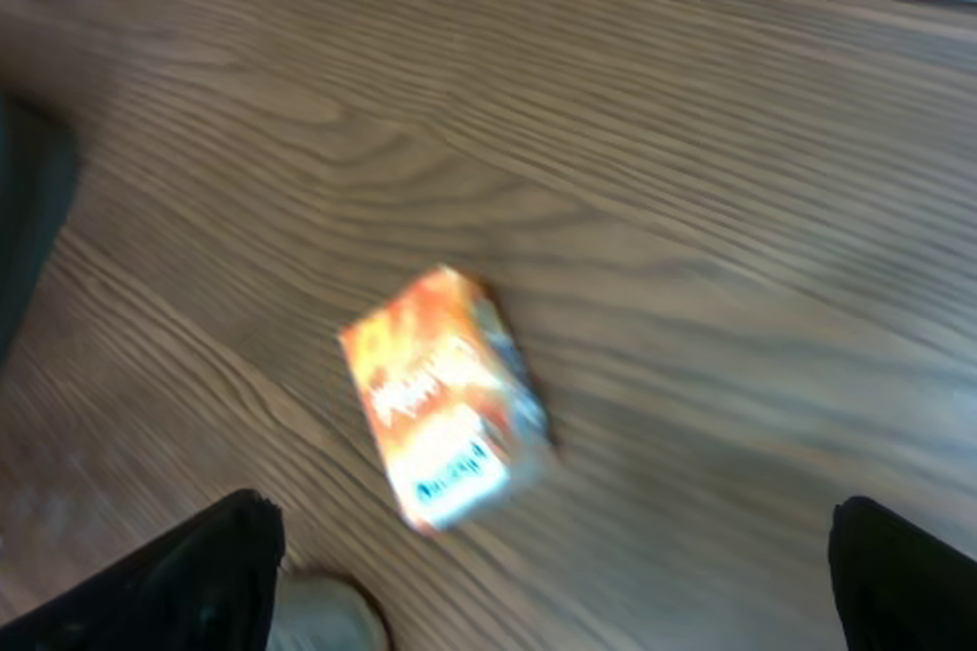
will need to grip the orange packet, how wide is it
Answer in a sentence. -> For the orange packet, the width is 0.055 m.
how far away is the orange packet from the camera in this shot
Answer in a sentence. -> From the viewpoint of this photo, the orange packet is 0.203 m away.
